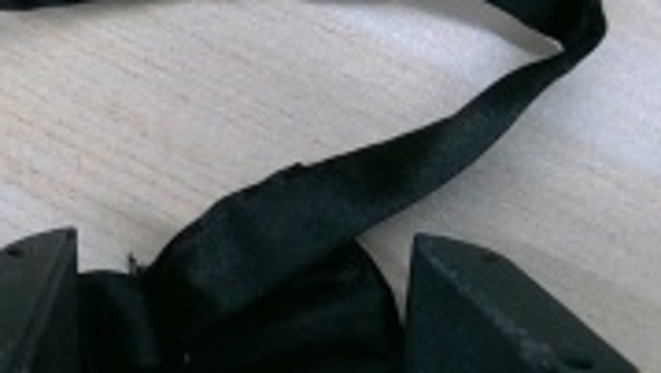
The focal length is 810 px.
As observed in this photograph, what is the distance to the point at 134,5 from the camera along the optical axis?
12.3cm

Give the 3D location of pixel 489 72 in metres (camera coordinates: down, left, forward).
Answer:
(-0.017, -0.023, 0.126)

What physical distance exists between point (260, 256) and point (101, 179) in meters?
0.037

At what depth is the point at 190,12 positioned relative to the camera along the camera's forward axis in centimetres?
12.4

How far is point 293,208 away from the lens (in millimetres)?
97

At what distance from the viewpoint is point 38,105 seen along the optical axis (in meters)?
0.120

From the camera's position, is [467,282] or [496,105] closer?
[467,282]

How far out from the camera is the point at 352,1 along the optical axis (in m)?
0.126

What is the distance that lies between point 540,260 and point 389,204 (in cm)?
3.5

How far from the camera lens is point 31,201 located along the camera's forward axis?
0.118 meters

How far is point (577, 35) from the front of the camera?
126 millimetres

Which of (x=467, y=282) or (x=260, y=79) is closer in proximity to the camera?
(x=467, y=282)

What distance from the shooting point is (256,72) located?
12.4cm

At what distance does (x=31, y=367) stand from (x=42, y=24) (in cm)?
7.2

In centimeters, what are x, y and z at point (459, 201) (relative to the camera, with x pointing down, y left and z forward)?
(0.2, -1.8, 11.9)

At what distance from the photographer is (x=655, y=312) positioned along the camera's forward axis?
12.4 centimetres

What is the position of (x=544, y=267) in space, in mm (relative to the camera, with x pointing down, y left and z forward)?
(12, -30, 123)

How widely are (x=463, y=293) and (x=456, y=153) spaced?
0.102ft

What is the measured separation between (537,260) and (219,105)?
0.052 metres
